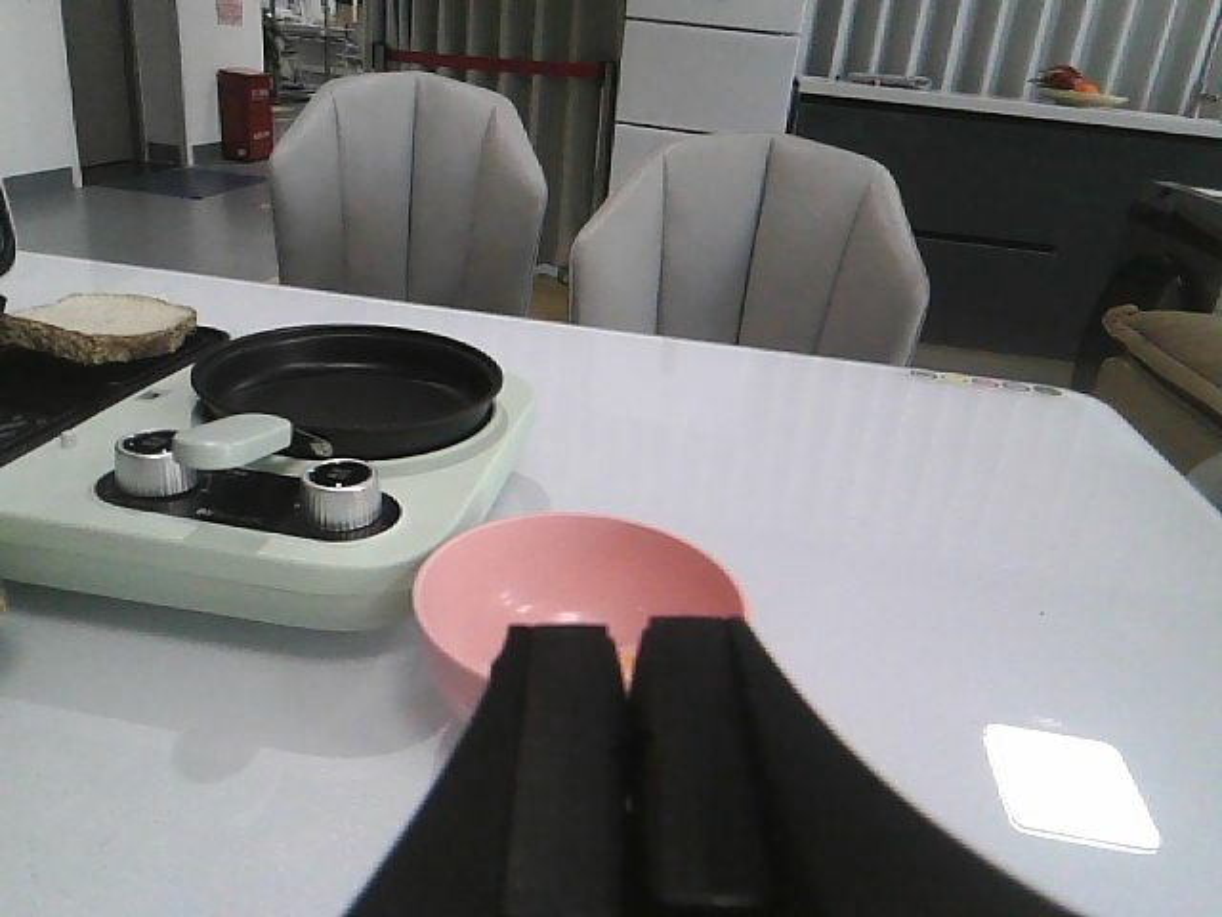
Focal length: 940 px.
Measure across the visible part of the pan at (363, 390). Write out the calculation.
Physical size ≈ 15.4 cm
Opposite edges: (195, 392), (497, 392)
Size in the image = 497 − 195 = 302 px
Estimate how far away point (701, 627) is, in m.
0.111
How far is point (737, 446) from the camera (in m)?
0.680
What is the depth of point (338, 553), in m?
0.383
